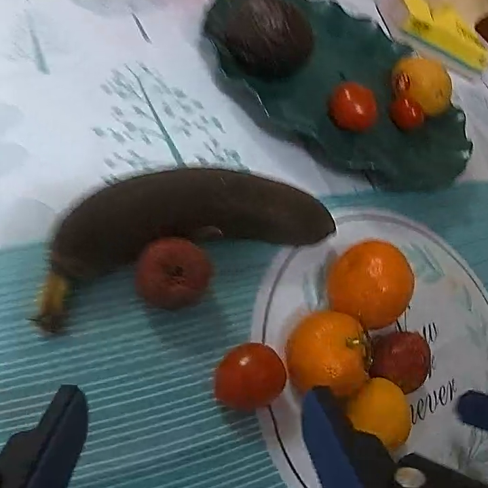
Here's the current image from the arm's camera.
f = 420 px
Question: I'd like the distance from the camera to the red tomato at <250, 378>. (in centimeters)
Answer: About 16.1 cm

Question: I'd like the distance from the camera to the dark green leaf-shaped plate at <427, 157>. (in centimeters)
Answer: About 27.1 cm

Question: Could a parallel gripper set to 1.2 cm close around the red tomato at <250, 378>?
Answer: No

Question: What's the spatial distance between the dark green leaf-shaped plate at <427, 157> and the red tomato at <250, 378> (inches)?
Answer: About 9.3 in

